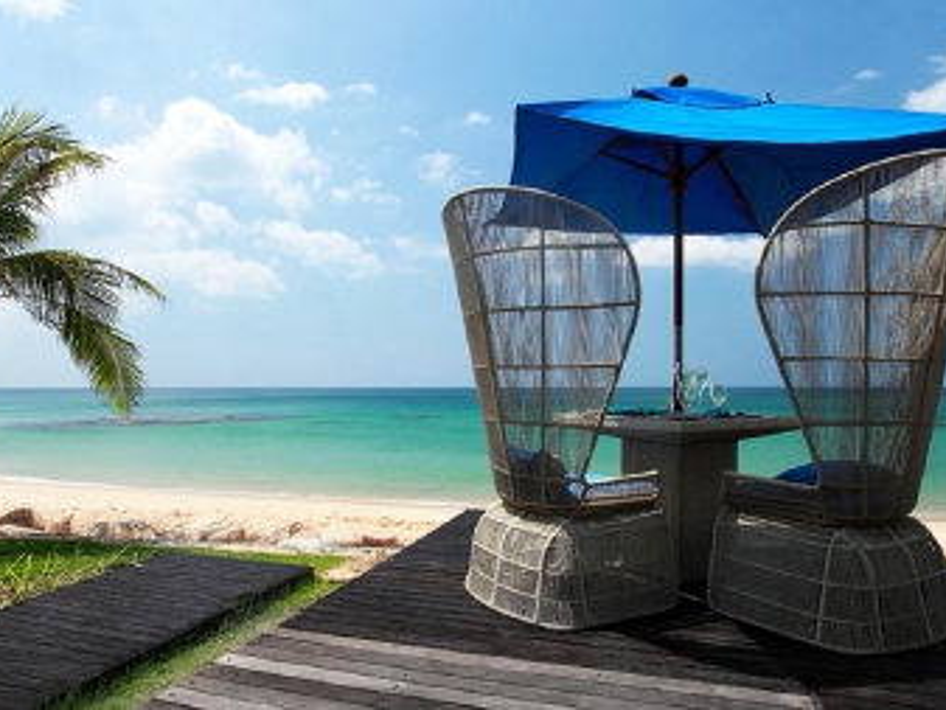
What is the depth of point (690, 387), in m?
3.39
